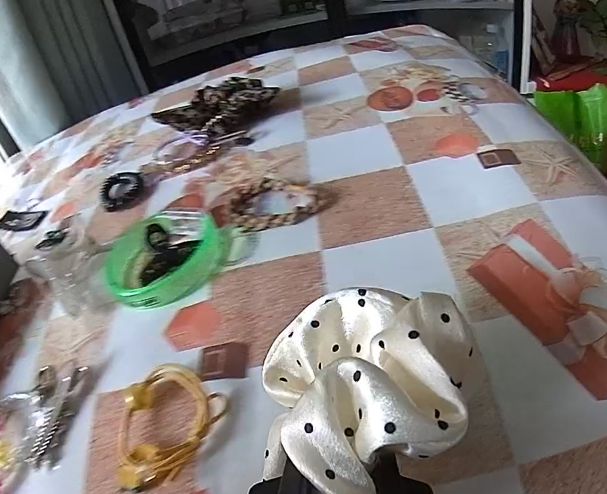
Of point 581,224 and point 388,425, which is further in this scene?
point 581,224

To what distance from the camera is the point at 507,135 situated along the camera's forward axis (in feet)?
0.867

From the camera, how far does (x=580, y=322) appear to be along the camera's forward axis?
15.1 cm

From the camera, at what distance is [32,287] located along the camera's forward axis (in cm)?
28.2

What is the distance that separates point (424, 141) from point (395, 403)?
23.2 cm

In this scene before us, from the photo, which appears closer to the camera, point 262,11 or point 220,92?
point 220,92

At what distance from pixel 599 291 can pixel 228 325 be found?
182 millimetres

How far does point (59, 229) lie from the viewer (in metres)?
0.328

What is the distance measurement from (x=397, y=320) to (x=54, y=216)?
1.235 feet

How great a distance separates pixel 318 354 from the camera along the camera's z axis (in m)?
0.124

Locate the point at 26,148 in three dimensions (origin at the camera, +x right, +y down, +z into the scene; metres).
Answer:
(-0.491, -0.206, 0.615)

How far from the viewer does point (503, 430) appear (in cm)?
13.1

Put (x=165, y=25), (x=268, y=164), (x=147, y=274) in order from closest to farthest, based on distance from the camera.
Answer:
1. (x=147, y=274)
2. (x=268, y=164)
3. (x=165, y=25)

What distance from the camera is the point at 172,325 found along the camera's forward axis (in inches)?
8.34

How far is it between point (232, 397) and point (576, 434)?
0.145 metres

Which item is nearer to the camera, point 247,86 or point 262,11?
point 247,86

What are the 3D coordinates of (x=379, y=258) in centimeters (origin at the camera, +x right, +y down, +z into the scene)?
(3.9, 0.6, 21.1)

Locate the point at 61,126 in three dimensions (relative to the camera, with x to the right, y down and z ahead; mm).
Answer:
(-422, -234, 626)

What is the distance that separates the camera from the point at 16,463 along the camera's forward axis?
16.6 cm

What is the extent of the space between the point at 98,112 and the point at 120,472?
0.757 meters

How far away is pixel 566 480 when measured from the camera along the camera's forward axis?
109 mm

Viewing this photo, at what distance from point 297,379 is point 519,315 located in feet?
0.344

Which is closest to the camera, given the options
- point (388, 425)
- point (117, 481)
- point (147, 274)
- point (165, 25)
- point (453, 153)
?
point (388, 425)
